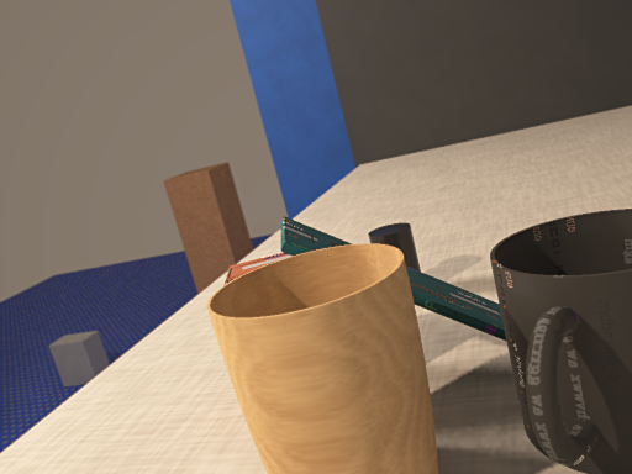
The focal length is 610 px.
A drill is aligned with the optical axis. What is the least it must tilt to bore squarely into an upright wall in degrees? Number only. 12
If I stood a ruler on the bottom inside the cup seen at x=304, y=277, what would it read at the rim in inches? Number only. 4
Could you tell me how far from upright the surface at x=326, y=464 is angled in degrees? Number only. 5
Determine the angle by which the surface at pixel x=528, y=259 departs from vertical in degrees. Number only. 0
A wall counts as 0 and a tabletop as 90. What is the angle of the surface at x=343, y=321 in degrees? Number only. 0
